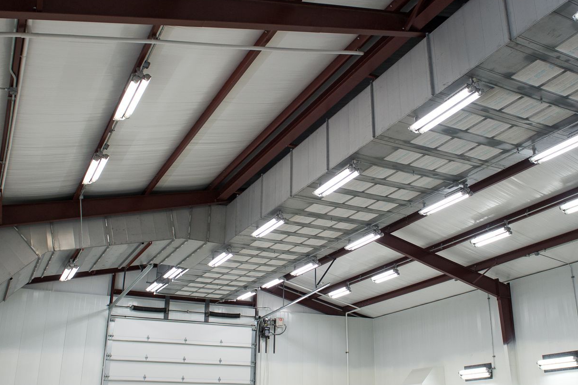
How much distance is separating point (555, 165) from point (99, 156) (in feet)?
38.7

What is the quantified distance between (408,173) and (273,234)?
587cm

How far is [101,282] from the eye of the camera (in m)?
27.3

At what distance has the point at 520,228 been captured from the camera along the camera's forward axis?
63.9ft

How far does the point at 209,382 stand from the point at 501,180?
17417 mm

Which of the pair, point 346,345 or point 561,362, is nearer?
point 561,362

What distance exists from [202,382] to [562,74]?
22.7 meters

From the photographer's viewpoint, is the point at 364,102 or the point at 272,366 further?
the point at 272,366

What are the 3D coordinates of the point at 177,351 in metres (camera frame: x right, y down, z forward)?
(-5.14, 7.35, 27.44)

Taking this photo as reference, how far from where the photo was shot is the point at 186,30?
1020 centimetres

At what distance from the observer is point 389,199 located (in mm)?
15085

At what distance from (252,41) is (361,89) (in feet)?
11.3

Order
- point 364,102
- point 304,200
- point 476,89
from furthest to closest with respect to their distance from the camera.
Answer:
point 304,200, point 364,102, point 476,89

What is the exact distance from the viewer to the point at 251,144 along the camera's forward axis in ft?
51.0

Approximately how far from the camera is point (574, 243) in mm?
19495

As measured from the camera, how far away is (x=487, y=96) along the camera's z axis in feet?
32.9

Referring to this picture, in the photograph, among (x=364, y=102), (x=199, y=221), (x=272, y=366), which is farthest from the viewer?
(x=272, y=366)

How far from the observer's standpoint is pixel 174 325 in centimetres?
2791

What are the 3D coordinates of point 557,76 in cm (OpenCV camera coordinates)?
(450, -195, 936)

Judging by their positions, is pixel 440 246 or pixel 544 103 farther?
pixel 440 246

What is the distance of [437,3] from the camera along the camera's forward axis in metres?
9.67

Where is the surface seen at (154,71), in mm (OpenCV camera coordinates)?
(-2542, -2293, 11194)

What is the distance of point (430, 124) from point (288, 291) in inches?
853
